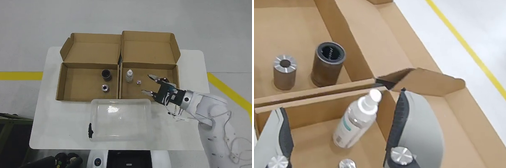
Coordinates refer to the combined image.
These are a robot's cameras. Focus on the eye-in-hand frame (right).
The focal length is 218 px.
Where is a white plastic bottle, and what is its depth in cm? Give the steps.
Pixel: (352, 123)
Opposite edges: (346, 108), (369, 128)
Span in pixels = √((369 − 346)² + (128 − 108)²) = 30 px
True span ≈ 4.1 cm
Distance from the camera = focal length × true span / span in pixels = 218 × 4.1 / 30 = 29.8 cm
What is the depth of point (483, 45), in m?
1.939
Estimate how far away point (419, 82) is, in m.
0.394
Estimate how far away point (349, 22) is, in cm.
43.2
